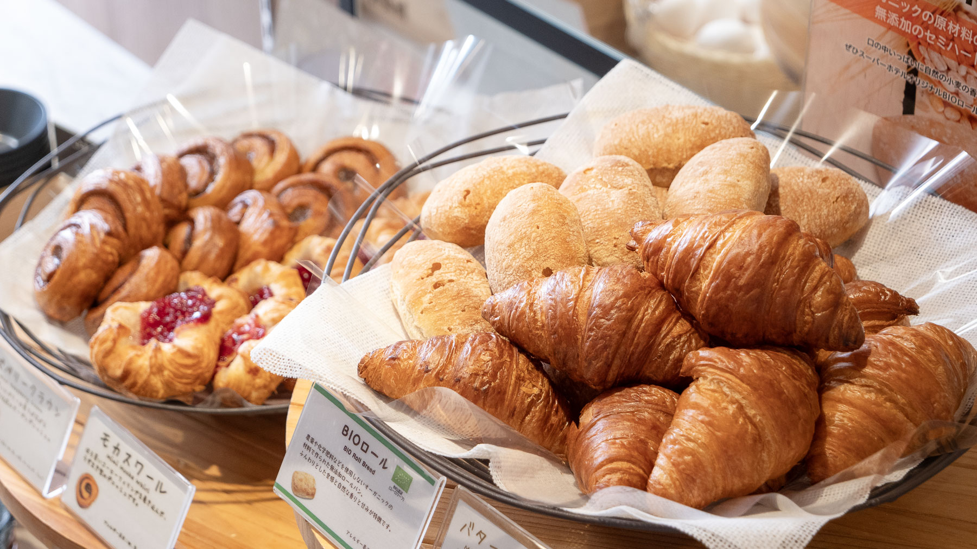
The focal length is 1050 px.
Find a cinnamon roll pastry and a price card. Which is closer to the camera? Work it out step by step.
Cinnamon roll pastry: pixel (76, 264), depth ~ 72.9 cm
Price card: pixel (481, 527), depth ~ 45.4 cm
Comparison: 45.4 < 72.9
Closer: price card
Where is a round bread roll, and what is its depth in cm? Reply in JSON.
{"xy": [668, 136], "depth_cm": 59.5}
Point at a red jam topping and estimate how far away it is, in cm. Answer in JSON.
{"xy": [175, 313], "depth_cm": 72.2}
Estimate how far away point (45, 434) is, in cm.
62.7
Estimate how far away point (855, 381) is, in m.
0.462
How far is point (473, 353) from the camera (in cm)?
47.7
